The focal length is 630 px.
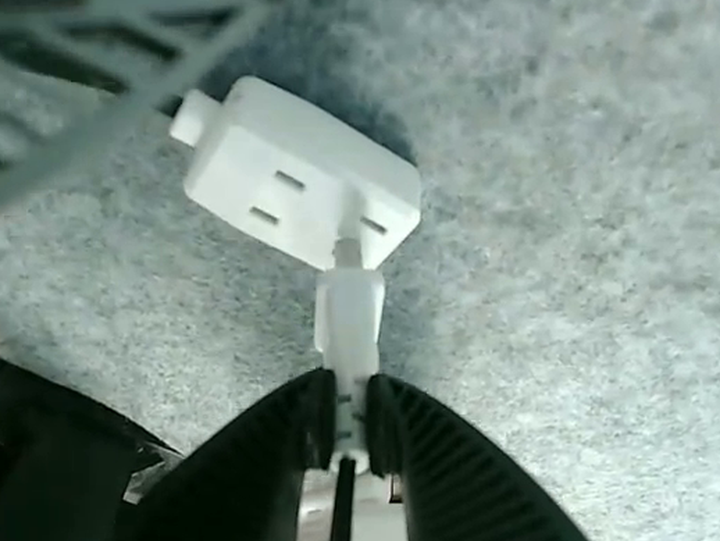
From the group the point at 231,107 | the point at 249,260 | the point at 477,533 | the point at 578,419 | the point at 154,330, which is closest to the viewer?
the point at 477,533

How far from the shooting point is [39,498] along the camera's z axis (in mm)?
201

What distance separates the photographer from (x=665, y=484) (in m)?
0.243

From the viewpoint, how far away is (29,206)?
16.7cm

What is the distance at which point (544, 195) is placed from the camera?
156 millimetres

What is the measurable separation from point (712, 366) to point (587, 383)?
3.9 centimetres

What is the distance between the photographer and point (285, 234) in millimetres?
147

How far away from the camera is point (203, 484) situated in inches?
3.60

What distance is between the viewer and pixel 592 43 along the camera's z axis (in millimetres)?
130

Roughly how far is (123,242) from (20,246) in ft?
0.093

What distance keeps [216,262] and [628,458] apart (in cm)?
16.8

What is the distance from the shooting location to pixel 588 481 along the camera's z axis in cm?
24.4

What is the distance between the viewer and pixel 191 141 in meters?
0.140

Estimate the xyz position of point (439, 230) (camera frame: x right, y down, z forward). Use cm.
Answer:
(2.1, -1.1, 16.5)

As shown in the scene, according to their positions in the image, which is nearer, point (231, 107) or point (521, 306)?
point (231, 107)

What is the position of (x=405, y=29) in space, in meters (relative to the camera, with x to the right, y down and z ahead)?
(0.009, -0.050, 0.131)

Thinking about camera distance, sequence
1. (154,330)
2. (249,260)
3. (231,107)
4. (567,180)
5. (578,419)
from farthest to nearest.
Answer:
(578,419)
(154,330)
(249,260)
(567,180)
(231,107)

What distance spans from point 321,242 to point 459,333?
6.3cm

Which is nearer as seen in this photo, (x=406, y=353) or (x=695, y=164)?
(x=695, y=164)

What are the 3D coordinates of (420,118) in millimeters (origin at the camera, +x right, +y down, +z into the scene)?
(14, -35, 144)

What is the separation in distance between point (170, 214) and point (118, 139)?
0.023 metres

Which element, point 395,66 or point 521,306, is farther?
point 521,306

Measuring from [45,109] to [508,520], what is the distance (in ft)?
0.433
